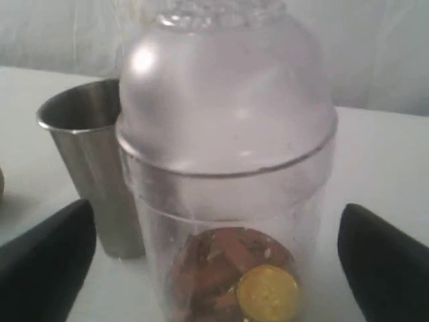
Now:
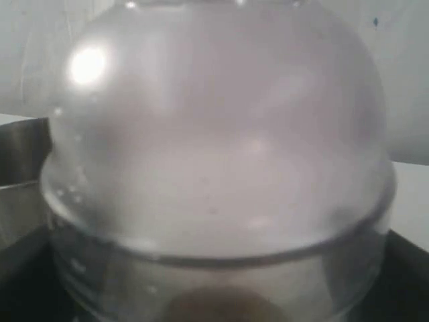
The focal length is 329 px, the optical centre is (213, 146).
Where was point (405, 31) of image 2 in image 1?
out of view
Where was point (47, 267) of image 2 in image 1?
on the gripper
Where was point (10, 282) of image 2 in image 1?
on the gripper
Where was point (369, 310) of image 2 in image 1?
on the gripper
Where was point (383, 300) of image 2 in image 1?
on the gripper
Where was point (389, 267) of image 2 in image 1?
on the gripper
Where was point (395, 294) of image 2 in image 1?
on the gripper
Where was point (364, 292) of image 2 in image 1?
on the gripper
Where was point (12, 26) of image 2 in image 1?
out of view
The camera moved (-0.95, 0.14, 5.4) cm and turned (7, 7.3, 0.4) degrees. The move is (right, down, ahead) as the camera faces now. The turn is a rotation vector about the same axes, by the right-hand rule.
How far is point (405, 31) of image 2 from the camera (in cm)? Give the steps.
Same point in image 1: out of view, so can't triangulate
Depth by eye: about 39.5 cm
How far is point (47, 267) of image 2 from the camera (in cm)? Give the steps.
Same point in image 1: it moves with the camera, so can't triangulate
Depth by eye: about 7.5 cm
